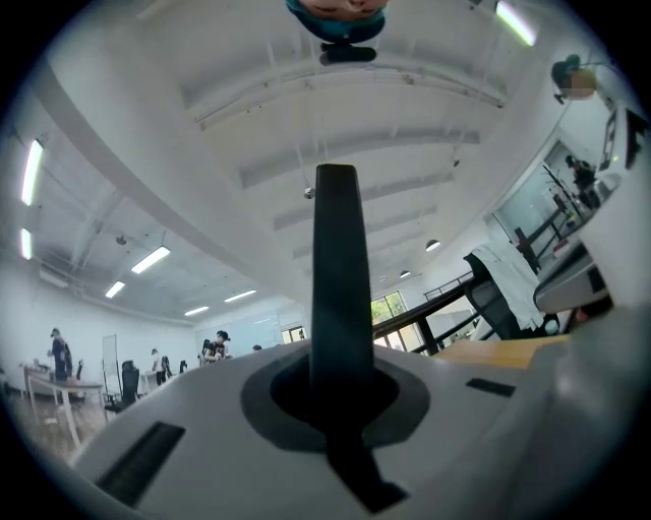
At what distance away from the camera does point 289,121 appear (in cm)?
164.6

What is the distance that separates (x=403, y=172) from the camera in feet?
9.84

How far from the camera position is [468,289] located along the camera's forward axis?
61.3 centimetres

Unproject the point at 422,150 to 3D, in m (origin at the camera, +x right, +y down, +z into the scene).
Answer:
(2.041, -2.356, 2.508)

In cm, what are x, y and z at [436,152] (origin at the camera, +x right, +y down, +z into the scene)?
(250.5, -247.3, 258.3)

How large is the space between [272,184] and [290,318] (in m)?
4.16

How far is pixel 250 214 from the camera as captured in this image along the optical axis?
8.058 ft

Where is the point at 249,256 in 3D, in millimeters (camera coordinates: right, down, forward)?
(-1098, -72, 2060)

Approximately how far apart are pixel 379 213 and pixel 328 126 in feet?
9.13

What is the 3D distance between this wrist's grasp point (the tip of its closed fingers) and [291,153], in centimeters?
278.1

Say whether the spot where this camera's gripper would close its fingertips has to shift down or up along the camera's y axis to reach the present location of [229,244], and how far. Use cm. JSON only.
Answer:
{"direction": "up", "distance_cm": 25.6}

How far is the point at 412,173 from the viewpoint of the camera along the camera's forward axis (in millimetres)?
3066

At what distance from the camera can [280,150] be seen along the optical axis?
2035 millimetres

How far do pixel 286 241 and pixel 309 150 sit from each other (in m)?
2.45

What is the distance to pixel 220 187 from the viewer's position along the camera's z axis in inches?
63.94

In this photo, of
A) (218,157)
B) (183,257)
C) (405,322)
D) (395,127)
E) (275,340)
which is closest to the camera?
(405,322)

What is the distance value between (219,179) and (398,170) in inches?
133.66

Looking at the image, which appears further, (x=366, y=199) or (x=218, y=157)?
(x=366, y=199)

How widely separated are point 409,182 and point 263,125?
11.348ft

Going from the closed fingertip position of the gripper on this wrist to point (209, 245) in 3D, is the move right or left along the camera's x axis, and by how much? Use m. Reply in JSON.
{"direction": "left", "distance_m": 1.204}

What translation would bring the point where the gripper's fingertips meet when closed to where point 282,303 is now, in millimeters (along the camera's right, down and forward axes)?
(-1546, 1409, 5022)

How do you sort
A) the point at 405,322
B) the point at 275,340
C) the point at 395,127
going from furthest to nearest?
1. the point at 275,340
2. the point at 395,127
3. the point at 405,322

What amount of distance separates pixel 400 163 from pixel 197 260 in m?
5.19

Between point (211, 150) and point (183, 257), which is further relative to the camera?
point (183, 257)

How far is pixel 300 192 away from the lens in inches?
115.17

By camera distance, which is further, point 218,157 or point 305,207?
point 305,207

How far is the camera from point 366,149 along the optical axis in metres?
2.25
